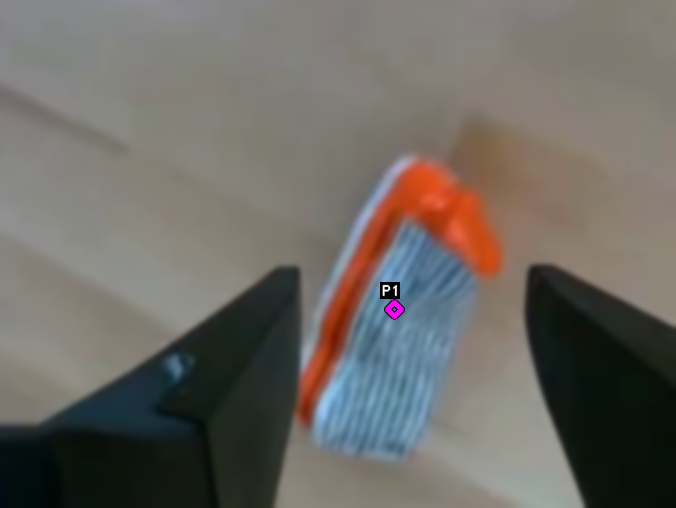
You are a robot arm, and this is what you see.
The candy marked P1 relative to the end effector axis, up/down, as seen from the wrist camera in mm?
down 17

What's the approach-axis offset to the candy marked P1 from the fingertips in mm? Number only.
24

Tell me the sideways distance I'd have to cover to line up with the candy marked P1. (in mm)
left 5

